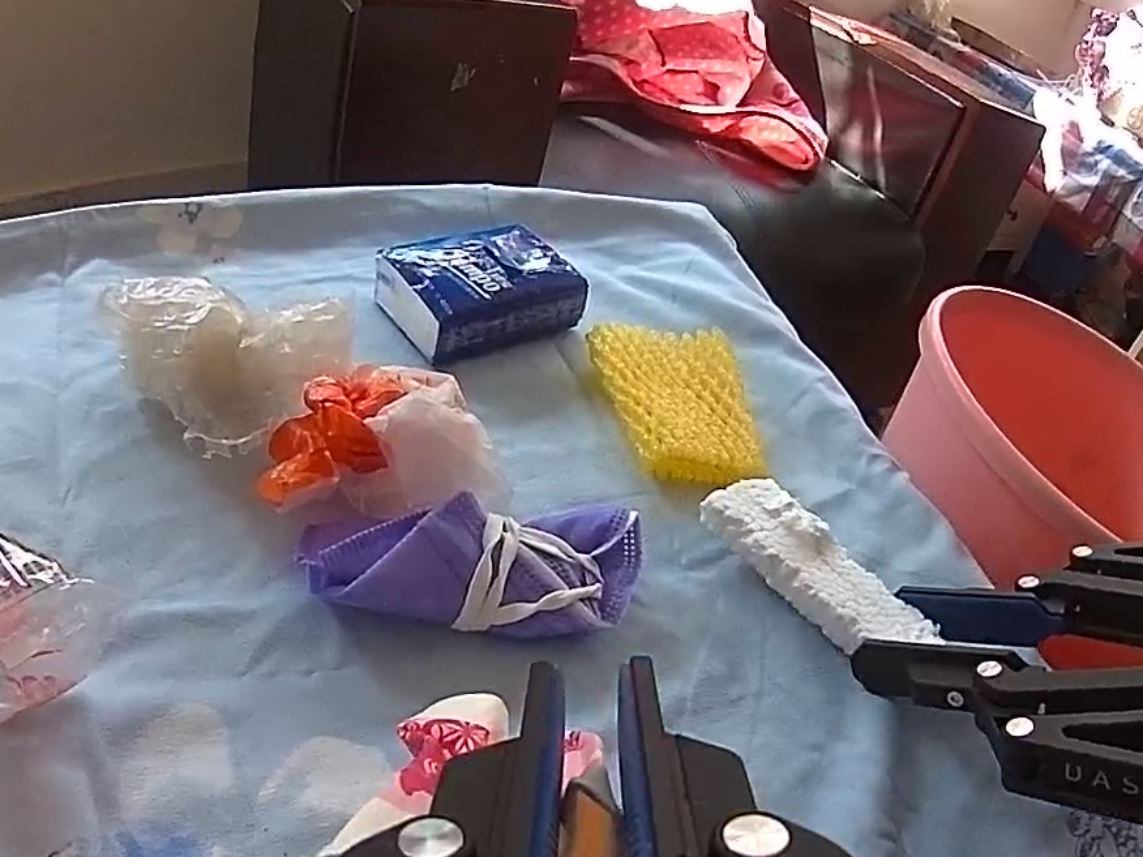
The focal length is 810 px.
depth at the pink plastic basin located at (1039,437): 471mm
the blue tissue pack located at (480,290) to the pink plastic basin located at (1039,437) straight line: 377mm
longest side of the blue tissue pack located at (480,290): 81mm
